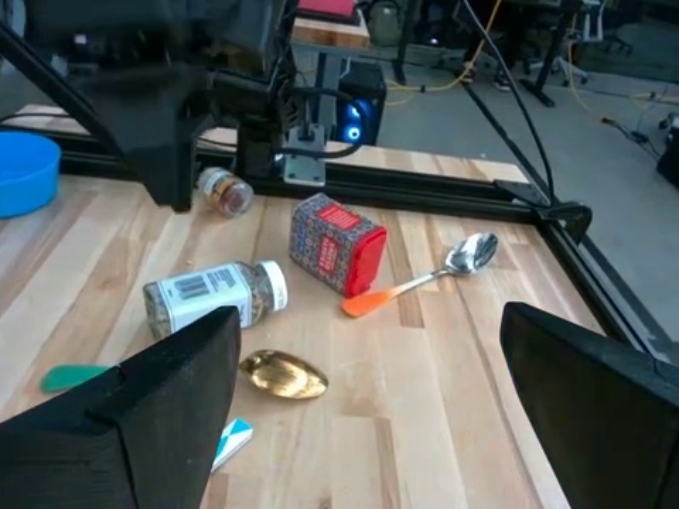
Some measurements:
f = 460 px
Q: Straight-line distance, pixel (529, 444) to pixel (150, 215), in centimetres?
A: 42.2cm
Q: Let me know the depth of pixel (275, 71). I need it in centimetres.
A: 47.0cm
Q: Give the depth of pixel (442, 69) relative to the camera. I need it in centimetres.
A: 467.3cm
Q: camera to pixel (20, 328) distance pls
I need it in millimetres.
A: 356mm
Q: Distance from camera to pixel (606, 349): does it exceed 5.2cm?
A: Yes
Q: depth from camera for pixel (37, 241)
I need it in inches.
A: 17.3in
